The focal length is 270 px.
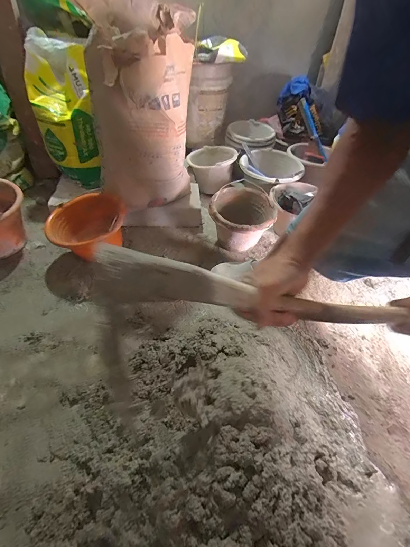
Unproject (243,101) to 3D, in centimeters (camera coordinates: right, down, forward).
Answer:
(22.0, -98.3, 156.3)

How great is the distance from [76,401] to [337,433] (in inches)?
25.54

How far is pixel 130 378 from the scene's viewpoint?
667 mm

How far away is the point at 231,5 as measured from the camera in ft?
3.991

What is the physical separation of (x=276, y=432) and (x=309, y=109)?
1.414 metres

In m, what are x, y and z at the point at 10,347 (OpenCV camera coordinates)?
(-0.546, 0.208, 0.770)

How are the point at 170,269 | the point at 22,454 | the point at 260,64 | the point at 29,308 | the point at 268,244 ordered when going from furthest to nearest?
the point at 260,64 → the point at 268,244 → the point at 29,308 → the point at 22,454 → the point at 170,269

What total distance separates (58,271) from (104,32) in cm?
70.7

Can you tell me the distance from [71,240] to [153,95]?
0.590m

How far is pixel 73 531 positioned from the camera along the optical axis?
523 millimetres

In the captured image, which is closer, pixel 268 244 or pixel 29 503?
pixel 29 503

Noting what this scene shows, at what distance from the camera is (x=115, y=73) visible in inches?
26.14

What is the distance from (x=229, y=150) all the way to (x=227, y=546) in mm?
1393

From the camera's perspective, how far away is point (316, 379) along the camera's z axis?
2.503 feet

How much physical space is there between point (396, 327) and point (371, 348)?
41.8cm

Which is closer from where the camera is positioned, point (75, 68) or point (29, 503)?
point (29, 503)

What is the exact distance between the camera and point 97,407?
2.104ft

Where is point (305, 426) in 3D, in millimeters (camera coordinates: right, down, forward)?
(219, 334, 598)

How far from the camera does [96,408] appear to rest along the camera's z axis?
64.2 cm

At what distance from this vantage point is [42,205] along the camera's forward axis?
4.052ft

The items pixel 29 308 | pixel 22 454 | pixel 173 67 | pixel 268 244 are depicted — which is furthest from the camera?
pixel 268 244

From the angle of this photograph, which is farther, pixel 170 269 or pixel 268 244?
pixel 268 244

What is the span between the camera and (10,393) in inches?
27.28
